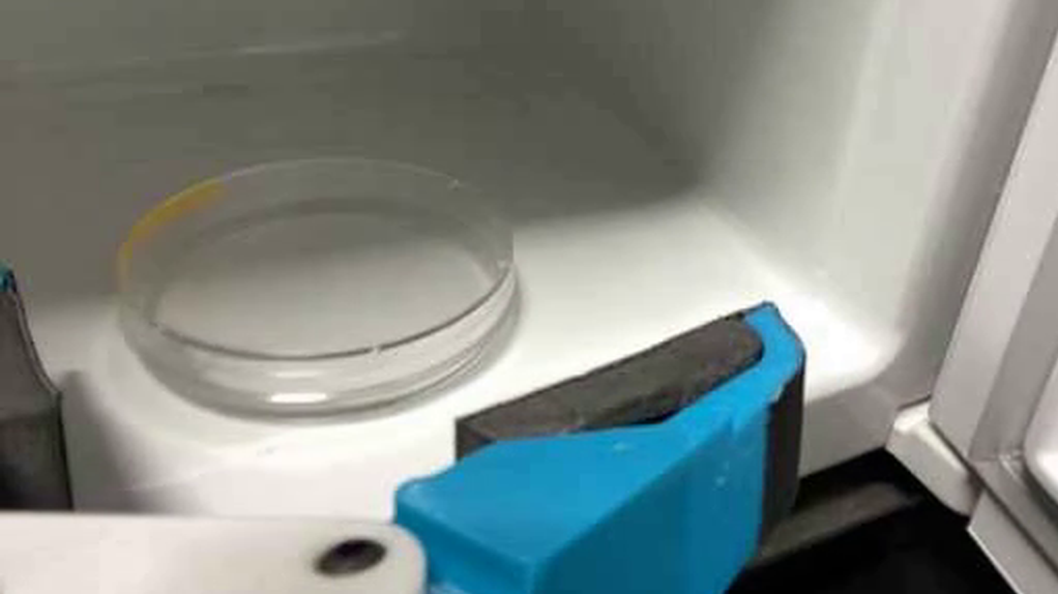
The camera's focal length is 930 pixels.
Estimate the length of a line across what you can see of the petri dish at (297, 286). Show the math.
Physical span ≈ 9.4 cm
Edges: (119, 286), (514, 286)
Span in the image = 514 - 119 = 395 px
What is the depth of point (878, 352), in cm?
25.9
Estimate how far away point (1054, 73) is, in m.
0.20
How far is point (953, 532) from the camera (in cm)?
29.2
